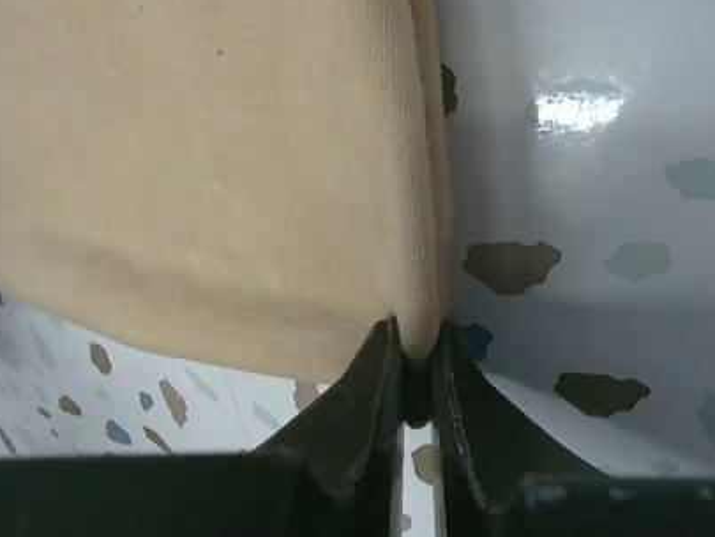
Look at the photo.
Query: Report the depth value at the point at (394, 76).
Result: about 4.5 inches
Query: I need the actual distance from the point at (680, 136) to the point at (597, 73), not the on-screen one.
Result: about 0.6 inches
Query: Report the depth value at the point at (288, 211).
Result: about 5.9 inches
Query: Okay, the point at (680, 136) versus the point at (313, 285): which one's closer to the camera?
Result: the point at (680, 136)
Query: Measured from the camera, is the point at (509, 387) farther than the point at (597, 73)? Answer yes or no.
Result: yes
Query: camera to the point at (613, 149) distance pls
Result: about 4.3 inches
